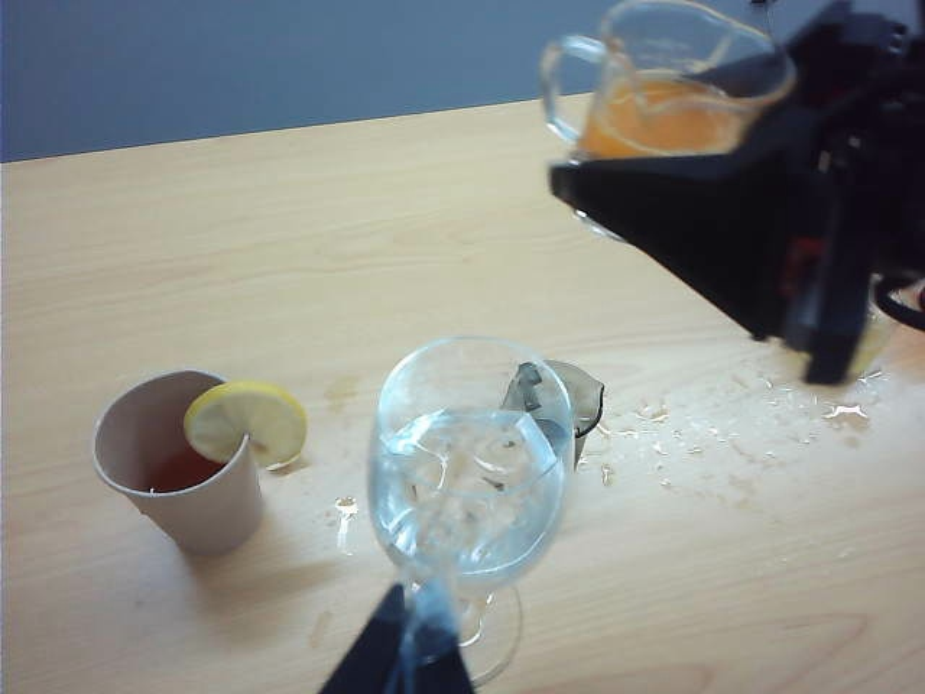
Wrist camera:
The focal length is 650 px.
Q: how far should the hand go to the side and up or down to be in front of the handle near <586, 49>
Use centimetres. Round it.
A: right: 4 / up: 6
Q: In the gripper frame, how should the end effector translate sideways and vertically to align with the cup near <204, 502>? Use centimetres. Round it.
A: left: 13 / down: 14
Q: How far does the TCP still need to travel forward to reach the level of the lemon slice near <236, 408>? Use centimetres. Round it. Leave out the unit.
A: 20
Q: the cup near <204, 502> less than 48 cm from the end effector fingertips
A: Yes
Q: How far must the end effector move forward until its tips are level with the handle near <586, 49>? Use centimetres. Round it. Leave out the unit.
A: 18
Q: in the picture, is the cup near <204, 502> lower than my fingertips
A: No
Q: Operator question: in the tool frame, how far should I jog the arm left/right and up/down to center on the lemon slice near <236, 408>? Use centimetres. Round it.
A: left: 11 / down: 10
